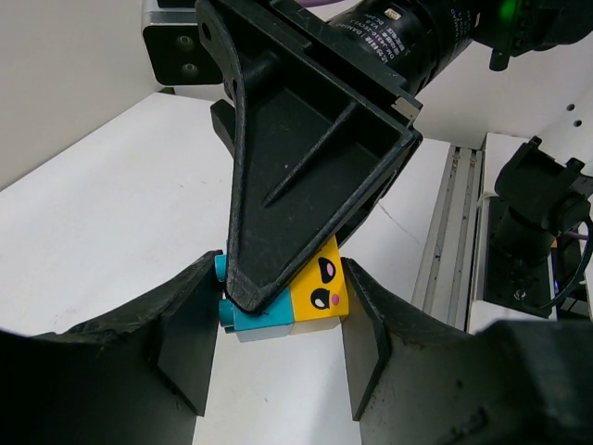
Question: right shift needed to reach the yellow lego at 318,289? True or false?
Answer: true

